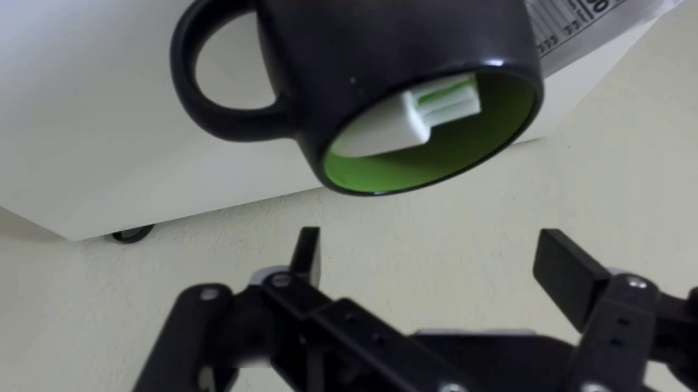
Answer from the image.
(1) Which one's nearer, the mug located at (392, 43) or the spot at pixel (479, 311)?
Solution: The mug located at (392, 43)
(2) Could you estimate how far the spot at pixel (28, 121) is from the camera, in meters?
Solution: 0.232 meters
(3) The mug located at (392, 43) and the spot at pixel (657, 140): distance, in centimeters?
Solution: 51.1 centimeters
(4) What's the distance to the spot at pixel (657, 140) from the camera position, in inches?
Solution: 19.0 inches
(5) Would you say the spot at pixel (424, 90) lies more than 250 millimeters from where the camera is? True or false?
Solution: False
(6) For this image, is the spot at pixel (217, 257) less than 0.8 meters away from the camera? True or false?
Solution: True
